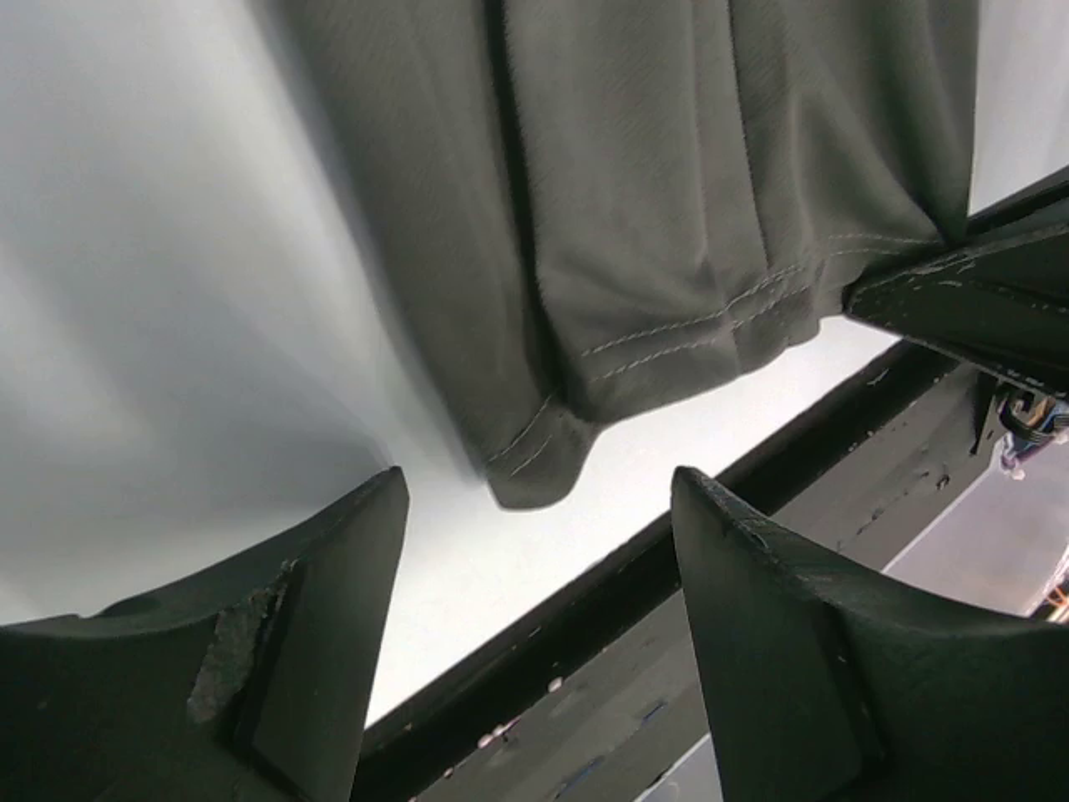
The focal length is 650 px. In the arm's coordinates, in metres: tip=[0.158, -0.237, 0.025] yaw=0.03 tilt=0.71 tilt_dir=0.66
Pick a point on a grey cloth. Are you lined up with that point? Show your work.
Grey cloth: at (625, 199)
Going straight down, the gripper lands at: (522, 475)
Gap right in the picture ~ 0.025 m
Gap up in the picture ~ 0.060 m
Picture right, in the arm's axes = (cos(yaw), sin(yaw)) = (cos(0.03), sin(0.03)) = (1.000, 0.030)
Picture up, in the arm's axes = (-sin(yaw), cos(yaw)) = (-0.030, 1.000)
Move = gap right * picture right + gap up * picture up = 0.025 * (1.000, 0.030) + 0.060 * (-0.030, 1.000) = (0.023, 0.061) m
Target = tip + move = (0.158, -0.237) + (0.023, 0.061) = (0.181, -0.176) m
Distance to move = sqrt(0.023**2 + 0.061**2) = 0.065 m
Lined up (within 0.02 m)? 0.065 >= 0.02, so no
